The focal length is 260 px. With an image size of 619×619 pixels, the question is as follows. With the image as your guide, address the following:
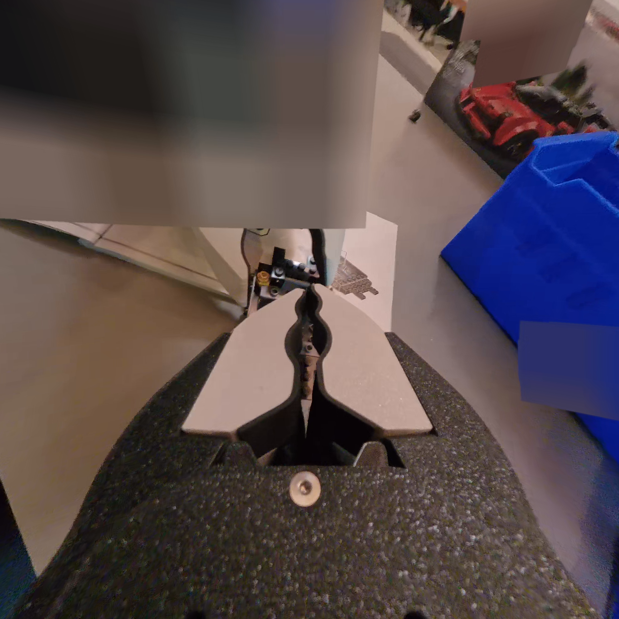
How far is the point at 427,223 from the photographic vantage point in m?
0.266

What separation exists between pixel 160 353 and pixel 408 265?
0.200 meters

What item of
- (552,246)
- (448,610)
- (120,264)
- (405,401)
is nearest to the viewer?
(448,610)

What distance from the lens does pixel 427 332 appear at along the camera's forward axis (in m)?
0.201

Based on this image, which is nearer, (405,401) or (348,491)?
(348,491)

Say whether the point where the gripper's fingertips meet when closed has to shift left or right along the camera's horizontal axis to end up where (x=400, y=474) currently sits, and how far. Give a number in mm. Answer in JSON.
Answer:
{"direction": "right", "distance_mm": 19}

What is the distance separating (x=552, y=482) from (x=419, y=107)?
18.70 inches

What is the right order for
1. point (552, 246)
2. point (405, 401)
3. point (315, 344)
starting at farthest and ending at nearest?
point (552, 246) → point (315, 344) → point (405, 401)

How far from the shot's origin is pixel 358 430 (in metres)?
0.065

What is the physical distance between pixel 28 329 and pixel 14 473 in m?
0.061

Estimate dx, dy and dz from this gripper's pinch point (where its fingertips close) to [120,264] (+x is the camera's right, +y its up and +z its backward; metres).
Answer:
(-0.108, 0.016, -0.006)

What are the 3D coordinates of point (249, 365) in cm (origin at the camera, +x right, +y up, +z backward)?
(-1.9, -1.8, -8.2)

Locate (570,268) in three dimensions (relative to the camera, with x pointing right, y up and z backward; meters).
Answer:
(0.171, 0.027, -0.170)

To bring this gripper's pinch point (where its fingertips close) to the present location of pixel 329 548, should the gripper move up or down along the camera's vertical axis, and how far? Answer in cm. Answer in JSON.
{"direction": "down", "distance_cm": 4.9}

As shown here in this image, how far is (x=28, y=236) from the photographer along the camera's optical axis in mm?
141

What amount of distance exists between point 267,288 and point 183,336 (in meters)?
0.055

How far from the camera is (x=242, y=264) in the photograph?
13.3cm

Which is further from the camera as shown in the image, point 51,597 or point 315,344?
point 315,344

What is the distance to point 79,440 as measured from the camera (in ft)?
0.366

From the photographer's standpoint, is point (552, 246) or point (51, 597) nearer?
point (51, 597)

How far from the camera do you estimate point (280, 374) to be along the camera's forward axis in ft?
0.258

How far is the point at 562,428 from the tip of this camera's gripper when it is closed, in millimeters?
229

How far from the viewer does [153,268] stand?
0.504ft

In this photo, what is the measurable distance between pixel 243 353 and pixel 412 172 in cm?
30.9

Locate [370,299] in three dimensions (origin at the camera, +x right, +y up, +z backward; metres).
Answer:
(0.046, 0.008, -0.197)

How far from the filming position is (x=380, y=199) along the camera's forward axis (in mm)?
258

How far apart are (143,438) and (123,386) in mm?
81
